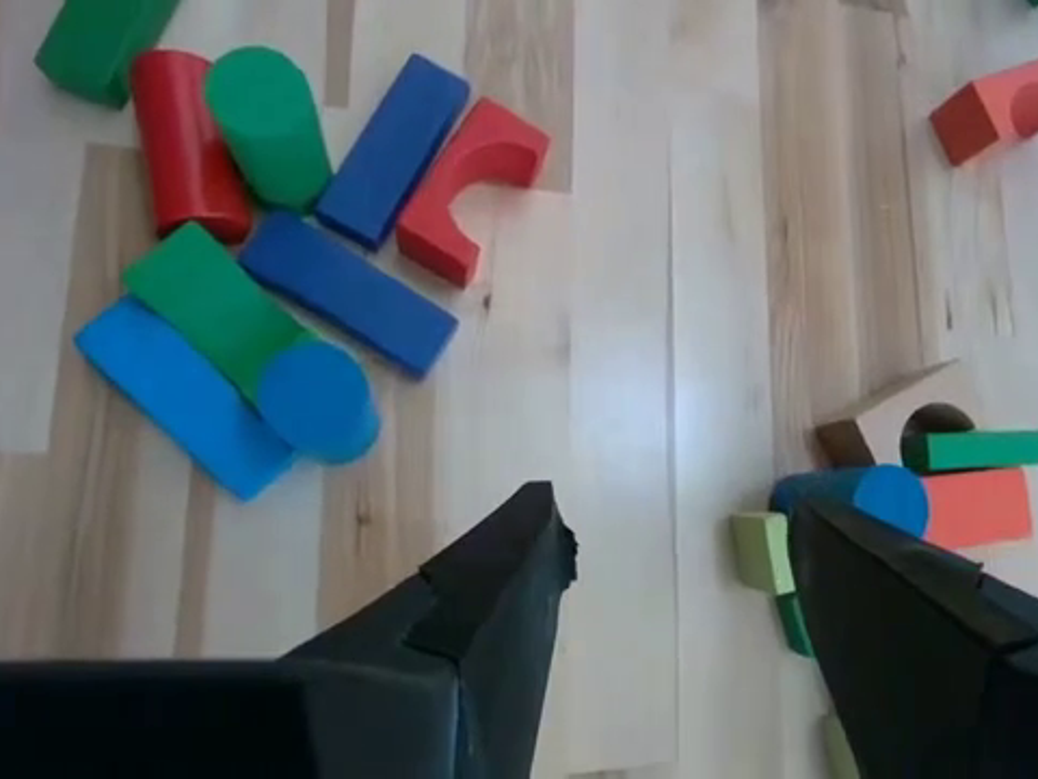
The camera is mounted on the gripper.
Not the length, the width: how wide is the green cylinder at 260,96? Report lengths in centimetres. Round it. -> 3 centimetres
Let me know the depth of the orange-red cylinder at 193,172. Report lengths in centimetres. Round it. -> 23 centimetres
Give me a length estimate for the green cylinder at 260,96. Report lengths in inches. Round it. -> 2 inches
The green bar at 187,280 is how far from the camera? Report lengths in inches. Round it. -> 9 inches
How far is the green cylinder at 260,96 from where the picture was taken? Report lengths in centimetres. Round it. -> 21 centimetres
